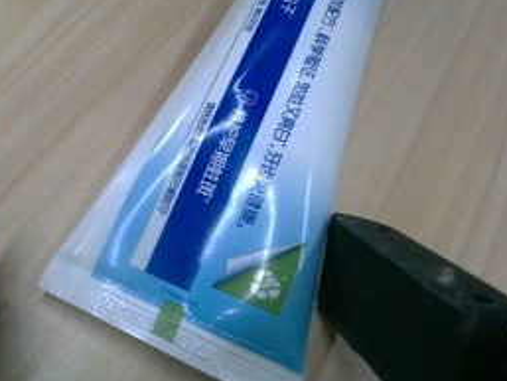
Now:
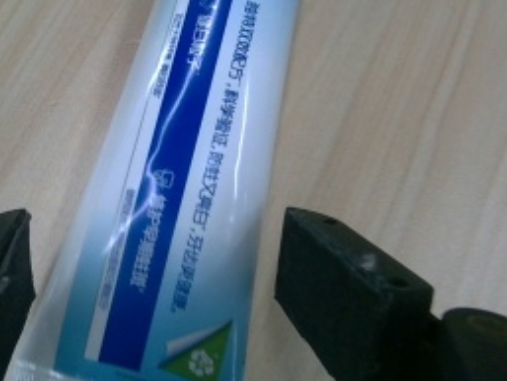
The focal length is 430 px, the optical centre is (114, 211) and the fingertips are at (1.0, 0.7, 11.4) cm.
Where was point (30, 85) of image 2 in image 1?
[117, 48]
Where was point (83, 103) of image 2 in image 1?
[167, 68]
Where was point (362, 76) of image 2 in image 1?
[441, 78]
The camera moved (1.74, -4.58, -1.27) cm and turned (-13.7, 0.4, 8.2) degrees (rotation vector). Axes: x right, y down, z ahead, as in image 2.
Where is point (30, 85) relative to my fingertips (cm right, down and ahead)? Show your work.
Match in image 1: (117, 48)
Lens distortion: small
Corrected for the turn = (117, 48) rotated by (13.7, -0.4, -8.2) degrees = (80, -82)
Disparity in y = -82 - 85 = -167 px
Pixels from centre = -82 - 211 = -293 px
Depth = (focal length * move down - pixels from centre * move ahead) / disparity = (430 * (-4.58) - (-293) * (-1.27)) / (-167) = (-1969.4 - 372.11) / (-167) = -2341.51 / (-167) = 14.0 cm
Right of the camera = (x - centre x) * depth / focal length = (30 - 114) * 14.0 / 430 = -2.7 cm
Down from the camera = (y - centre y) * depth / focal length = (85 - 211) * 14.0 / 430 = -4.1 cm
From the fingertips = (right, down, depth) - fingertips = (-2.7, -4.1, 14.0) - (1.0, 0.7, 11.4) = (-3.7, -4.8, 2.6) cm
Between the fingers? no
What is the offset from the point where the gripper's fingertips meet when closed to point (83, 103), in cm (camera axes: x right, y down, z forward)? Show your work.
Match in image 1: (167, 68)
Lens distortion: small
Corrected for the turn = (167, 68) rotated by (13.7, -0.4, -8.2) degrees = (139, -65)
Disparity in y = -65 - 103 = -168 px
Pixels from centre = -65 - 211 = -276 px
Depth = (focal length * move down - pixels from centre * move ahead) / disparity = (430 * (-4.58) - (-276) * (-1.27)) / (-168) = (-1969.4 - 350.52) / (-168) = -2319.92 / (-168) = 13.8 cm
Right of the camera = (x - centre x) * depth / focal length = (83 - 114) * 13.8 / 430 = -1.0 cm
Down from the camera = (y - centre y) * depth / focal length = (103 - 211) * 13.8 / 430 = -3.5 cm
From the fingertips = (right, down, depth) - fingertips = (-1.0, -3.5, 13.8) - (1.0, 0.7, 11.4) = (-2.0, -4.2, 2.4) cm
Between the fingers? no
